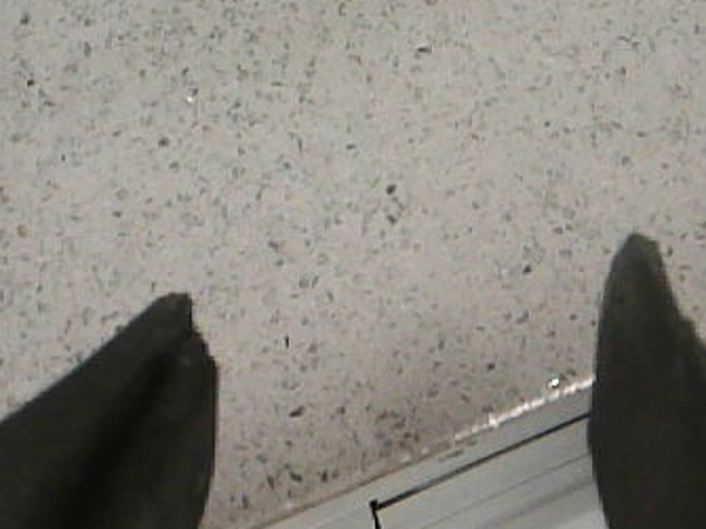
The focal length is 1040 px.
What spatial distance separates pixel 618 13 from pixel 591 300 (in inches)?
3.25

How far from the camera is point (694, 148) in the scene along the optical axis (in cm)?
26.3

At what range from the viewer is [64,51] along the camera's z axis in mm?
281

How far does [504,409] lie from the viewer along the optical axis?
0.245 meters

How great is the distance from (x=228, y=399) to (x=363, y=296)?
0.039 meters

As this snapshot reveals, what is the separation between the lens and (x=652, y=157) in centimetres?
26.3

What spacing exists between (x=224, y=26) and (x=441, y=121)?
6.6 centimetres

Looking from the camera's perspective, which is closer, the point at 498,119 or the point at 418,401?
the point at 418,401

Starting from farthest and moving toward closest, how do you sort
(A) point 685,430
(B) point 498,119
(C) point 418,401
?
1. (B) point 498,119
2. (C) point 418,401
3. (A) point 685,430

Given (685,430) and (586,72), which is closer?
(685,430)

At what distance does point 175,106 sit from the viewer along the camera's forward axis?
0.275m

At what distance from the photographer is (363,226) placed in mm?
261

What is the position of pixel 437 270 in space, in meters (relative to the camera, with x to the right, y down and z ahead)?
(0.021, 0.002, 0.257)

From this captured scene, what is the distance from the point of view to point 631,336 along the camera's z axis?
0.106 m

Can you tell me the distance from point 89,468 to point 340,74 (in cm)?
20.8

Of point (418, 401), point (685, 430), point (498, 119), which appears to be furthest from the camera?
point (498, 119)

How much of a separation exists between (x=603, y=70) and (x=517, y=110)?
0.087 feet

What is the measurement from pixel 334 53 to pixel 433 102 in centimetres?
3.1

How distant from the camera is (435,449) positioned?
244 millimetres

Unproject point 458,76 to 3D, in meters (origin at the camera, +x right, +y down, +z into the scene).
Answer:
(0.028, -0.050, 0.273)

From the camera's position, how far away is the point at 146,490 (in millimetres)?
93

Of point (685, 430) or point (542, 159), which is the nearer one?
point (685, 430)

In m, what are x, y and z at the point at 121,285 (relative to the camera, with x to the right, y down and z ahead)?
(-0.056, 0.005, 0.260)
